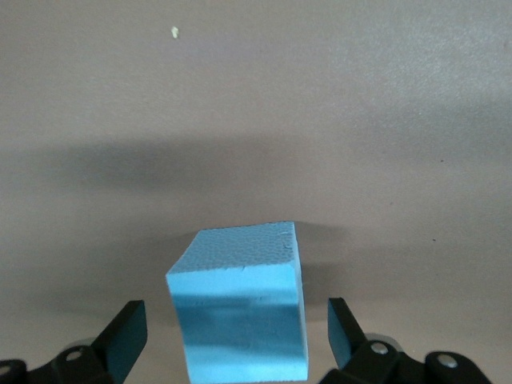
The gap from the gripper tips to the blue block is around 3.9 cm.
